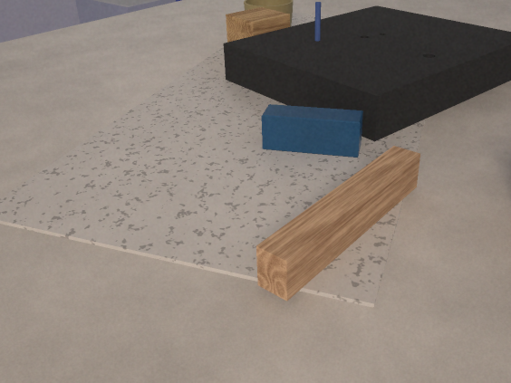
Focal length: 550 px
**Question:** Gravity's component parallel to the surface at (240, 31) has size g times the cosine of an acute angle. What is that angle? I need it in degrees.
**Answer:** 0 degrees.

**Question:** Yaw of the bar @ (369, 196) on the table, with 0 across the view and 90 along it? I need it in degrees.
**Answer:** 49 degrees.

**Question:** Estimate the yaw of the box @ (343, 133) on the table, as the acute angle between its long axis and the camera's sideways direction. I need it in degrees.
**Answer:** 15 degrees.

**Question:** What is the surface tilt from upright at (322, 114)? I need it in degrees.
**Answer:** 89 degrees.

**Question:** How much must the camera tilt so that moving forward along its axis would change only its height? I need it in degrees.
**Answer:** 59 degrees.

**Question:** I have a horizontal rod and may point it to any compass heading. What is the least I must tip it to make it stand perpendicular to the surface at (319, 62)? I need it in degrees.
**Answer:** 90 degrees.

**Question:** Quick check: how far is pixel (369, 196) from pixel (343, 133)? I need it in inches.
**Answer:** 4 inches.

